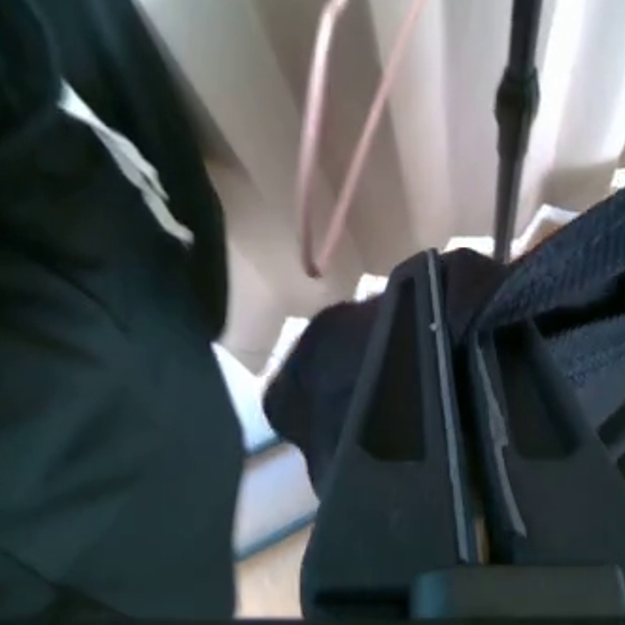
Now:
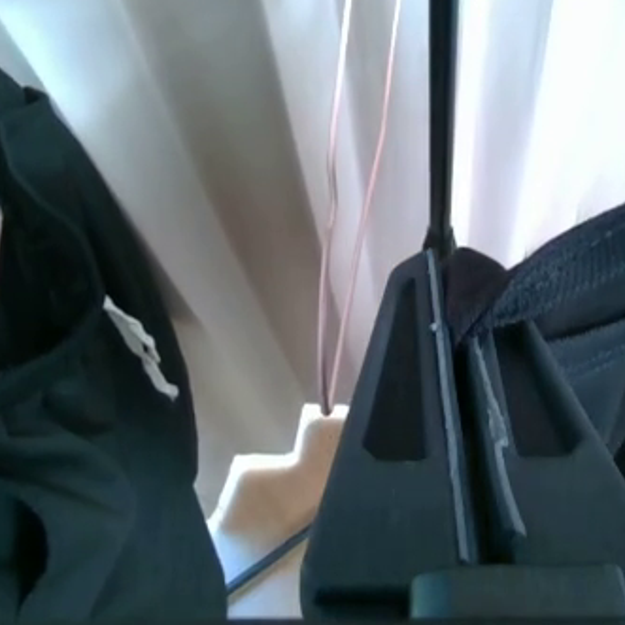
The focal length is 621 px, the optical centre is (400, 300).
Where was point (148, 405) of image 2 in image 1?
[158, 247]
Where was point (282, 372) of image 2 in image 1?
[340, 237]
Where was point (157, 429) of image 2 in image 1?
[172, 276]
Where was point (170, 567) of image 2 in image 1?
[171, 426]
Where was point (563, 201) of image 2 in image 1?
out of view
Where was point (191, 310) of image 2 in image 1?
[234, 153]
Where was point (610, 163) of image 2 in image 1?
out of view
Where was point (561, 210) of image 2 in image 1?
out of view
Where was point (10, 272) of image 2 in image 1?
out of view
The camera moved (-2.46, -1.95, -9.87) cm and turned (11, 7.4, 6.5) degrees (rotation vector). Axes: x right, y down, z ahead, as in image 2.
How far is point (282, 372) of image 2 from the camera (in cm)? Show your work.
Same point in image 1: (340, 237)
Lens distortion: small
Without the rotation = (340, 237) rotated by (-11, -7.4, -6.5) degrees = (257, 368)
Shift in x = 257 - 282 = -25 px
Pixels from centre = 257 - 400 = -143 px
Depth = (focal length * move right - pixels from centre * move ahead) / shift = (621 * (-2.46) - (-143) * (-9.87)) / (-25) = (-1527.66 - 1411.41) / (-25) = -2939.07 / (-25) = 117.6 cm
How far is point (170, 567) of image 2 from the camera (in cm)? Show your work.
Same point in image 1: (171, 426)
Lens distortion: small
Without the rotation = (171, 426) rotated by (-11, -7.4, -6.5) degrees = (81, 603)
Shift in x = 81 - 170 = -89 px
Pixels from centre = 81 - 400 = -319 px
Depth = (focal length * move right - pixels from centre * move ahead) / shift = (621 * (-2.46) - (-319) * (-9.87)) / (-89) = (-1527.66 - 3148.53) / (-89) = -4676.19 / (-89) = 52.5 cm
